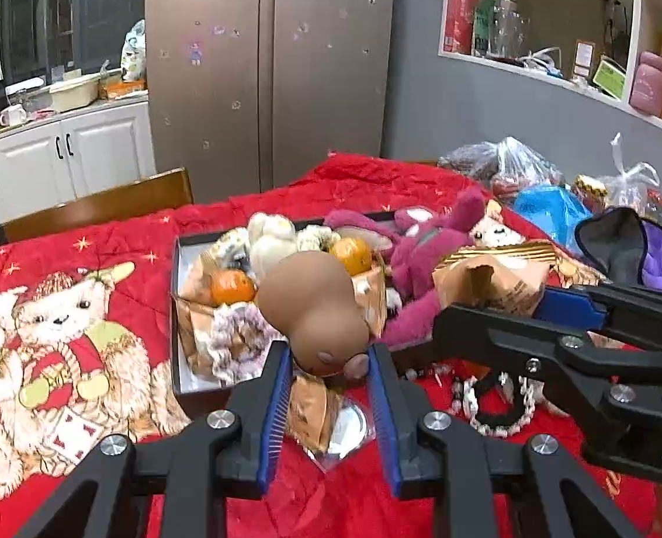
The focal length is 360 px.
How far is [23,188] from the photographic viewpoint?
48.66 inches

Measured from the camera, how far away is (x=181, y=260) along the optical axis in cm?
37.9

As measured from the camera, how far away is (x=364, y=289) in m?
0.285

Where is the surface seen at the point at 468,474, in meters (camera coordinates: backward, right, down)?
(-0.061, 0.028, 0.042)

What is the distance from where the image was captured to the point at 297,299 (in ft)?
0.383

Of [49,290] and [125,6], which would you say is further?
[125,6]

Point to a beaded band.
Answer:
(493, 408)

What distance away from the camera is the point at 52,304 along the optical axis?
323mm

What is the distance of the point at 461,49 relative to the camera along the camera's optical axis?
3.129 feet

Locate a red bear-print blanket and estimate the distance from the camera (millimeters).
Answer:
(43, 320), 304 millimeters

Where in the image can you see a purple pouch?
(651,250)

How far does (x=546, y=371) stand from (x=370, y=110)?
1401 millimetres

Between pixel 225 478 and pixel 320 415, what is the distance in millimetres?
175

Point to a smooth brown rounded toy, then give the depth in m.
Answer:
(318,314), 0.116 m

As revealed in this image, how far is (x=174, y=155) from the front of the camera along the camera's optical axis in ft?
3.799

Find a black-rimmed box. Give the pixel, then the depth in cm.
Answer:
(174,297), 29.0 cm

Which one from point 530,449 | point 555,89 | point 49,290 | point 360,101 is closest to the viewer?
point 530,449

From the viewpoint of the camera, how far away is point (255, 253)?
1.009ft

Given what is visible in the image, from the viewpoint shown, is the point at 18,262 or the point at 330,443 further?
the point at 18,262

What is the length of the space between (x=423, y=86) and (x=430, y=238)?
106.2 cm

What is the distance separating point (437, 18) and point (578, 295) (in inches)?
49.24

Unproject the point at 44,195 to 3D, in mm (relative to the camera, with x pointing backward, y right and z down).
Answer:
(-1319, -1411, -343)
